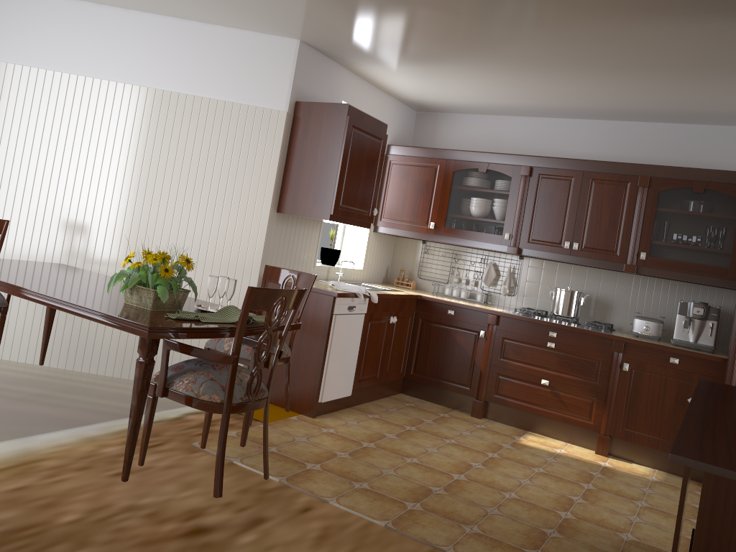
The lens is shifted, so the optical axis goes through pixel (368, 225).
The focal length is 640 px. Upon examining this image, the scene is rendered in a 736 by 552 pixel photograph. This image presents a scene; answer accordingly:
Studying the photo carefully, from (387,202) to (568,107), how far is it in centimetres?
166

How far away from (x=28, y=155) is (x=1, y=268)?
1.56m

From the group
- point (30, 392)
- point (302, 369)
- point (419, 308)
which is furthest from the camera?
point (419, 308)

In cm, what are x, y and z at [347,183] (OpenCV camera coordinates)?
(-14, -28, 424)

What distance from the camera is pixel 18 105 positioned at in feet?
13.9

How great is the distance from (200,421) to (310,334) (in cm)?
86

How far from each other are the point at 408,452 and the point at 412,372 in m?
1.42

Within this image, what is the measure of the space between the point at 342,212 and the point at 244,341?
5.68ft

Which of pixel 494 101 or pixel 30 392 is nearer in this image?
pixel 30 392

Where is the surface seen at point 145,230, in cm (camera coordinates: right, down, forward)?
(-149, 3, 426)

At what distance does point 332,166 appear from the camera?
4175 mm

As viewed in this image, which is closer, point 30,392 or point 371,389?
point 30,392

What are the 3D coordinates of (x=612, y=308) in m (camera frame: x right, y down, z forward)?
(1.89, 0.65, 4.93)

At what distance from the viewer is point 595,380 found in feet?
14.4

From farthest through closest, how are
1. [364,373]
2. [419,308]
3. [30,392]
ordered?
[419,308], [364,373], [30,392]

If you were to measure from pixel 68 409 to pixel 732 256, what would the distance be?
13.7ft

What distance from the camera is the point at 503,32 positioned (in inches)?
140

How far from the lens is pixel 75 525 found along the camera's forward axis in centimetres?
226

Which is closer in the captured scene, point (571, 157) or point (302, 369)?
point (302, 369)

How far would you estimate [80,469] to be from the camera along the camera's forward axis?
2723 millimetres

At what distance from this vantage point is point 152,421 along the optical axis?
237 centimetres

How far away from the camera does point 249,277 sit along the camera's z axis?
4.28 meters

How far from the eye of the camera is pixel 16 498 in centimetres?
238
